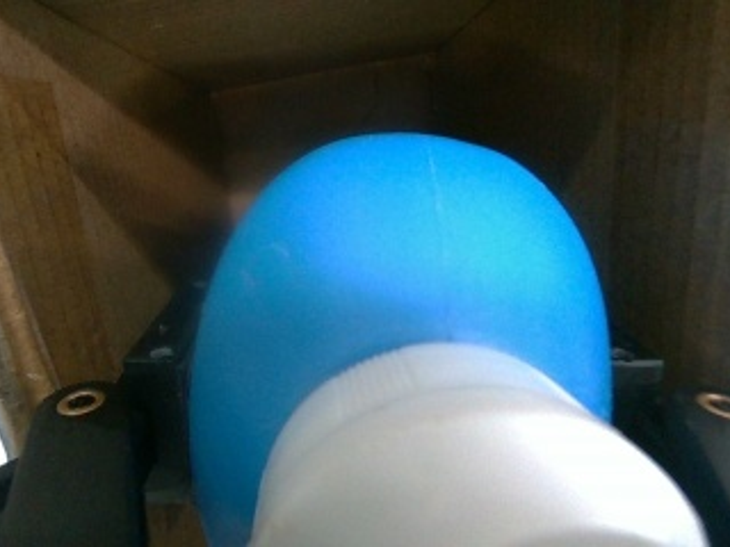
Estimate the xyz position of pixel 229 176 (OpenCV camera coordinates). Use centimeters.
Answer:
(-6.1, -4.4, 21.8)

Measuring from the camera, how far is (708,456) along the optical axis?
0.072 m

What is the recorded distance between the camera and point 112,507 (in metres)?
0.060

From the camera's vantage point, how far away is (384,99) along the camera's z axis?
22.0 centimetres

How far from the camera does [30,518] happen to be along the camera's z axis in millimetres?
57

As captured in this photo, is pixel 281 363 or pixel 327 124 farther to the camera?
pixel 327 124

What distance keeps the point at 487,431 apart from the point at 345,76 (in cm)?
19.2

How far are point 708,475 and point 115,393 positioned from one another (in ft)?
0.288

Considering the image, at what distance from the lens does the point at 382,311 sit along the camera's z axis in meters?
0.075

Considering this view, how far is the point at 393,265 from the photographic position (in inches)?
2.95

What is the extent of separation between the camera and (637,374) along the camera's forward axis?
9.0cm

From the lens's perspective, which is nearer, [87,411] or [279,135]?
[87,411]

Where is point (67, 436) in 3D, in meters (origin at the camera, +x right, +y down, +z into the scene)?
(-0.044, 0.024, 0.069)

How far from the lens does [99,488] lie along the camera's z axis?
0.062m

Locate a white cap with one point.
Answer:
[455,438]

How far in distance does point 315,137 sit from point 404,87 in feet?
0.146
